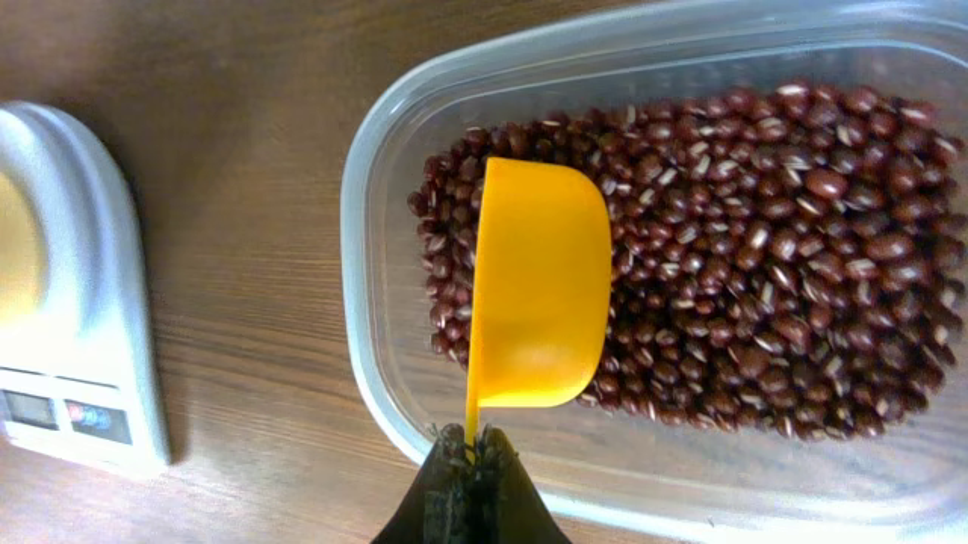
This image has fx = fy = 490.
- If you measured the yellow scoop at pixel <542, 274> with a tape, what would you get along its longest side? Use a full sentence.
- The real-world length of the yellow scoop at pixel <542, 274> comes to approximately 2.2 in.
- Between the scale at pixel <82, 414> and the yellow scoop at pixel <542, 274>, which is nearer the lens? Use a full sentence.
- Measured from the camera, the closer of the yellow scoop at pixel <542, 274> and the scale at pixel <82, 414> is the yellow scoop.
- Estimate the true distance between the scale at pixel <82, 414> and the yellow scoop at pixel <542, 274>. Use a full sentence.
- Measured in 3D, the distance from the scale at pixel <82, 414> to the yellow scoop at pixel <542, 274> is 13.1 in.
